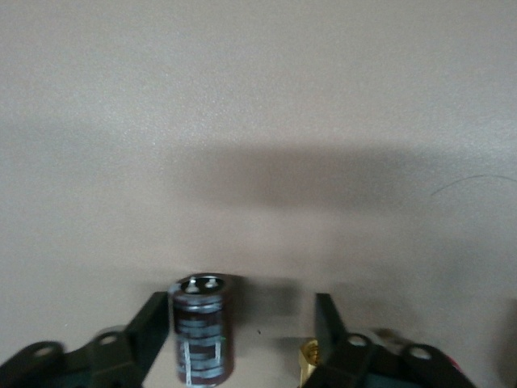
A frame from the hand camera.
1. L/R offset to the dark cylindrical capacitor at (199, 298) from the tips?
Just about 1.7 centimetres left.
2. The dark cylindrical capacitor is how far from the camera?
It's about 14.0 centimetres away.
